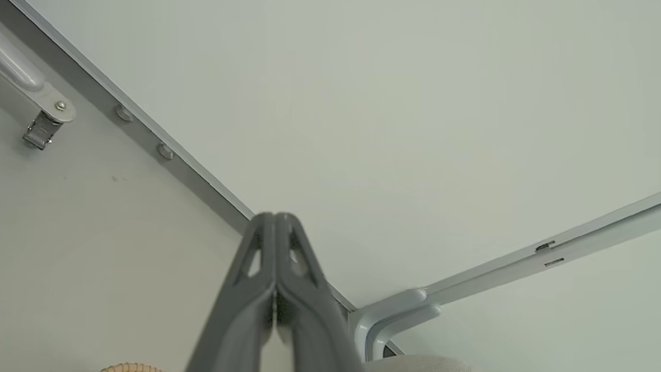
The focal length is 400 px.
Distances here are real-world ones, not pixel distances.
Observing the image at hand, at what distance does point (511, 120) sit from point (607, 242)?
342mm

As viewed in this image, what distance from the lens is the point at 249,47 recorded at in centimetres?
61.9

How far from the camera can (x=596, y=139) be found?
2.275ft

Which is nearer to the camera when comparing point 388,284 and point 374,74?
point 374,74

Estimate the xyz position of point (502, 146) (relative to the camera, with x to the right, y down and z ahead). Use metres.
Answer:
(0.273, -0.061, 0.705)

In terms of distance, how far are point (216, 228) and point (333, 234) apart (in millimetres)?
236

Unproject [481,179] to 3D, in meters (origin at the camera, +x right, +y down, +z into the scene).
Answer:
(0.254, -0.010, 0.740)

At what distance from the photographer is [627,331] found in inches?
37.19

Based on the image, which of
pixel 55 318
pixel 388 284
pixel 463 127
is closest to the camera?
pixel 55 318

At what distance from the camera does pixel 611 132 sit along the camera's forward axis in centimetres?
68.5

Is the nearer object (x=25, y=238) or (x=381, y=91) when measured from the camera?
(x=25, y=238)

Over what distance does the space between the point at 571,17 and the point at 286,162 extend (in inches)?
17.73

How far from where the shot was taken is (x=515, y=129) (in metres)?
0.686

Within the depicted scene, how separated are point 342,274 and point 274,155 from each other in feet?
1.046

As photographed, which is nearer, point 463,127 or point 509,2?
point 509,2

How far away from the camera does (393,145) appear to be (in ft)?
2.322

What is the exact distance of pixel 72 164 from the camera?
554 mm

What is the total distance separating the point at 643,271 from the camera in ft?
2.772

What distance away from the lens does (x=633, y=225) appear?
31.11 inches

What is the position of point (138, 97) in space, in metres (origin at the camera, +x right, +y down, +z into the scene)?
(-0.327, -0.155, 0.664)

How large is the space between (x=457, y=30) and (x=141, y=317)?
59.6 centimetres

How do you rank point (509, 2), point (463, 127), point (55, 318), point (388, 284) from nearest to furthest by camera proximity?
point (55, 318)
point (509, 2)
point (463, 127)
point (388, 284)

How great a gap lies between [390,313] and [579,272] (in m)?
0.380
